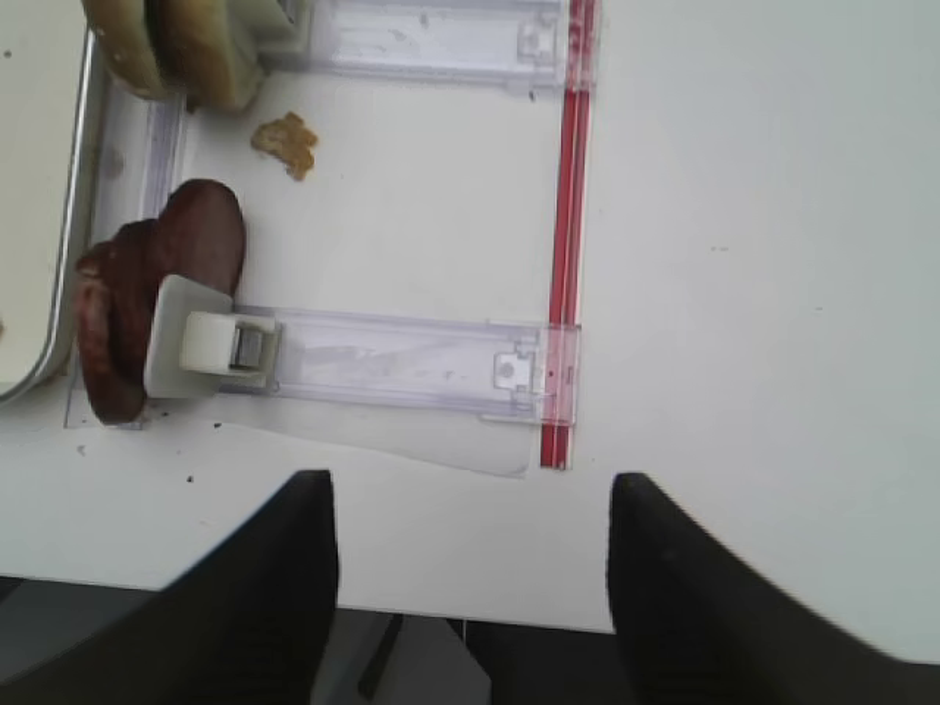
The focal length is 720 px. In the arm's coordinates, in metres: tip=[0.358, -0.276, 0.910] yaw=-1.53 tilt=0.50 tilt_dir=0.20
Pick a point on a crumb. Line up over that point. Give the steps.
Crumb: pixel (285, 138)
Where the gripper would land: (502, 464)
Error right in the picture ≈ -0.087 m
Error up in the picture ≈ 0.127 m
Picture right, in the arm's axes = (cos(yaw), sin(yaw)) = (cos(-1.53), sin(-1.53)) = (0.041, -0.999)
Picture up, in the arm's axes = (-sin(yaw), cos(yaw)) = (0.999, 0.041)
Move = error right × picture right + error up × picture up = -0.087 × (0.041, -0.999) + 0.127 × (0.999, 0.041) = (0.123, 0.092) m
Goal = tip + move = (0.358, -0.276) + (0.123, 0.092) = (0.481, -0.184) m
Length of the move = √(0.123² + 0.092²) = 0.154 m
Lined up before the move (within 0.02 m)? 0.154 ≥ 0.02, so no
